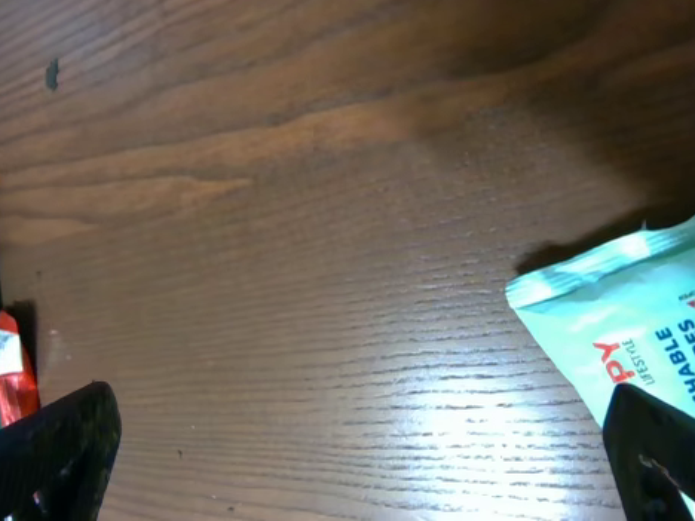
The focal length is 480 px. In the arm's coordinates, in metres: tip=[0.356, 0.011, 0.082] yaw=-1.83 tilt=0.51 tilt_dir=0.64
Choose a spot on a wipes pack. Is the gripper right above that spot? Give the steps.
Wipes pack: at (685, 312)
Spot straight below the gripper: (459, 318)
Offset right in the picture ≈ 0.068 m
Offset up in the picture ≈ 0.014 m
Picture right, in the arm's axes = (cos(yaw), sin(yaw)) = (cos(-1.83), sin(-1.83)) = (-0.256, -0.967)
Picture up, in the arm's axes = (-sin(yaw), cos(yaw)) = (0.967, -0.256)
Move = offset right × picture right + offset up × picture up = 0.068 × (-0.256, -0.967) + 0.014 × (0.967, -0.256) = (-0.004, -0.069) m
Target = tip + move = (0.356, 0.011) + (-0.004, -0.069) = (0.352, -0.058) m
Distance to move = √((-0.004)² + (-0.069)²) = 0.069 m
Lined up (within 0.02 m)? 0.069 ≥ 0.02, so no
